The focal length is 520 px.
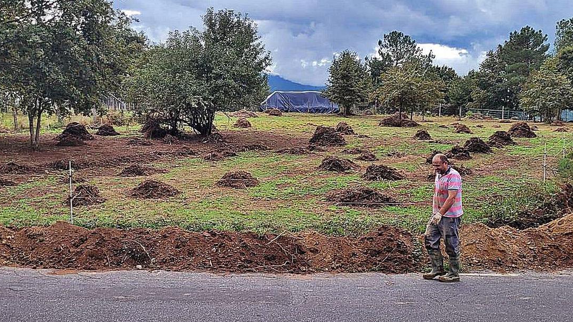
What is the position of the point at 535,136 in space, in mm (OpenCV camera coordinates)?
(12993, -1300, 27381)

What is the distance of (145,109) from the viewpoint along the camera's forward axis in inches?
936

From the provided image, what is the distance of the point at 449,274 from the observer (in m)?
6.27

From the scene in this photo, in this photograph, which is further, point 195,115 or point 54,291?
point 195,115

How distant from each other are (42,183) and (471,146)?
1530 centimetres

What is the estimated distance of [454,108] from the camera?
5864 cm

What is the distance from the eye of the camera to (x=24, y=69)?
17.4 m

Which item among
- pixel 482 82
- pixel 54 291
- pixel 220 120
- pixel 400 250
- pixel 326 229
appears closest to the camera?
pixel 54 291

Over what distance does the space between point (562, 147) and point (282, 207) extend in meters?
15.5

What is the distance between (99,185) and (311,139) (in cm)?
1320

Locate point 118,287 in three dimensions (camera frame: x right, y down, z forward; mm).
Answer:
(-1900, 1433, 5854)

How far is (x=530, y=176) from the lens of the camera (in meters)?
14.3

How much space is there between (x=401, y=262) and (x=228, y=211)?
165 inches

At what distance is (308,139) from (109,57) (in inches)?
437

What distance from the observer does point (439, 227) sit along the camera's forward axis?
6.27 meters

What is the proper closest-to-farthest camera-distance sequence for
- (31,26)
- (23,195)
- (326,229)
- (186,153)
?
(326,229)
(23,195)
(31,26)
(186,153)

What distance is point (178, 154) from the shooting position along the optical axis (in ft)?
66.2

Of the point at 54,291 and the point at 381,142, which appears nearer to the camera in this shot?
the point at 54,291

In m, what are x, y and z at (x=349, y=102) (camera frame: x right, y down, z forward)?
(5.88, -5.44, 48.71)

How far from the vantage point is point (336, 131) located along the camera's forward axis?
88.7 feet

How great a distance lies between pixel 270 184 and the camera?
1342 centimetres

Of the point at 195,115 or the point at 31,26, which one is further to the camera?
the point at 195,115

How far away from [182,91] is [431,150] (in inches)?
430
